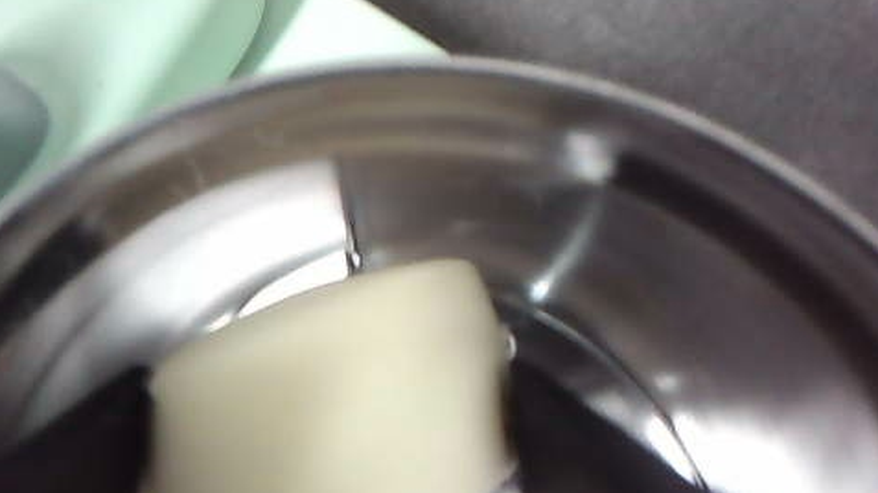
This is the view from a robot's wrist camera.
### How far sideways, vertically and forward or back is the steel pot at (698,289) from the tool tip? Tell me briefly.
I'd say 1.8 in right, 0.9 in up and 0.4 in back.

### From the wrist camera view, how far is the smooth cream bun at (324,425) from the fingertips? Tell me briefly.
About 0.6 in from the smooth cream bun at (324,425).

